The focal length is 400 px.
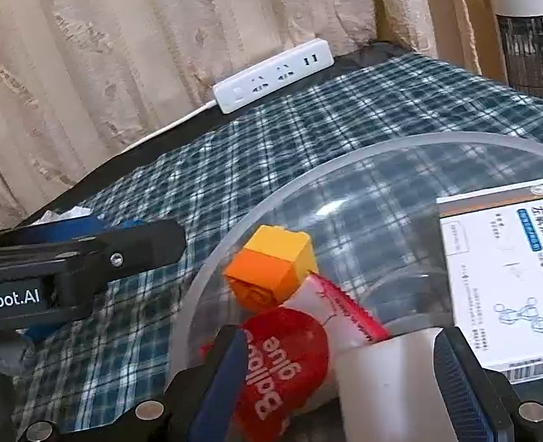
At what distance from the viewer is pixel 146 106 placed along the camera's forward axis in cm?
59.4

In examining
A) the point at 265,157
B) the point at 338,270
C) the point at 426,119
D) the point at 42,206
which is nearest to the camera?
the point at 338,270

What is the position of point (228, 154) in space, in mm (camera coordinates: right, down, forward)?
(-49, -73, 436)

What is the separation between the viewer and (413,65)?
433mm

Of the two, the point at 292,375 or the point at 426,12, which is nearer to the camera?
the point at 292,375

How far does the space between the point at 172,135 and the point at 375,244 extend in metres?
0.448

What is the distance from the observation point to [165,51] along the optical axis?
1.808 ft

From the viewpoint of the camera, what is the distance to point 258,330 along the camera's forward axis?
17.7cm

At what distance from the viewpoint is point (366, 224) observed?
9.52 inches

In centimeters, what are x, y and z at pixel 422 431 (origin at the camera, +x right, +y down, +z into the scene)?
(4.4, 6.5, 10.2)

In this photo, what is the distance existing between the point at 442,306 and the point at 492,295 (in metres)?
0.037

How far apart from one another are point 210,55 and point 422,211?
458mm

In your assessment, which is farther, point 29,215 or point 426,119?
point 29,215

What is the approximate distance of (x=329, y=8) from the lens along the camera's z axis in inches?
21.16

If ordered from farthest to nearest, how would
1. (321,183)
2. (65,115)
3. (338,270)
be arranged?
1. (65,115)
2. (321,183)
3. (338,270)

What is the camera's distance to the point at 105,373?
0.238 metres

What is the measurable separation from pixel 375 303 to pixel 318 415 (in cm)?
6.2

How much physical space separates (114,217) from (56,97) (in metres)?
0.273

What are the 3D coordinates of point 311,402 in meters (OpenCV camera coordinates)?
(0.014, 0.073, 0.147)

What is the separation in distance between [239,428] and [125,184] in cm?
44.0

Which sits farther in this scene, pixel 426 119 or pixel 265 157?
pixel 265 157

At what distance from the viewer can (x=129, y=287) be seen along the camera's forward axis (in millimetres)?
304

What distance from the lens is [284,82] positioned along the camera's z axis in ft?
1.861
